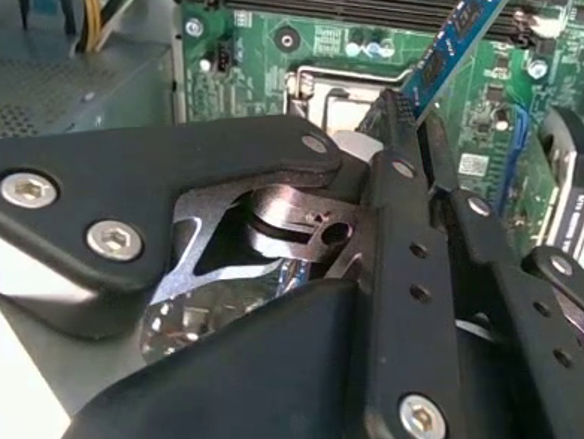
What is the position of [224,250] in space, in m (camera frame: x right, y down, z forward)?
(-0.012, 0.006, 0.114)

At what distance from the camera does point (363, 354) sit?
7.6 cm

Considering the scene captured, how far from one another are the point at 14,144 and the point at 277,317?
4.3cm

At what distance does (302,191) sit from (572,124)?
5.97 inches

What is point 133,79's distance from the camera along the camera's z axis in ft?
0.844

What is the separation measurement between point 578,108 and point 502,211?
0.060 m

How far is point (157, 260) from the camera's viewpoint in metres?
0.079

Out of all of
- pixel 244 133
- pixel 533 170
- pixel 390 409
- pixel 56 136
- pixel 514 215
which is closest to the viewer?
pixel 390 409

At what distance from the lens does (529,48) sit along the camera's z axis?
23.1 cm

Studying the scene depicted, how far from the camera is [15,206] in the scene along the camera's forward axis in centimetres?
7.6

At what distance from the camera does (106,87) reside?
244 millimetres

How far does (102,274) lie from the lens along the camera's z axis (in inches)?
2.90

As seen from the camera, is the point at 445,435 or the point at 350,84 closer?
the point at 445,435

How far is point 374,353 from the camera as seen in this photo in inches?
2.90

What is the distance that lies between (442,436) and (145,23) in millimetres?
264

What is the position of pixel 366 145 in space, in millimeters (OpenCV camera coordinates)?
(17, -17, 136)

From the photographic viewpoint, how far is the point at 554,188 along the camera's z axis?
0.204 meters

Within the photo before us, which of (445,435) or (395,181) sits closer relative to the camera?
(445,435)

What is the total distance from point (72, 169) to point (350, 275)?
0.152ft

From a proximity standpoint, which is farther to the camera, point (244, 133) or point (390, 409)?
point (244, 133)

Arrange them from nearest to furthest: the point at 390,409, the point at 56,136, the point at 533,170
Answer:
the point at 390,409 < the point at 56,136 < the point at 533,170

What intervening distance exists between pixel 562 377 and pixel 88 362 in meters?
0.063

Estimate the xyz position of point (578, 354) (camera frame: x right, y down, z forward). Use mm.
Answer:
(44, 21, 89)
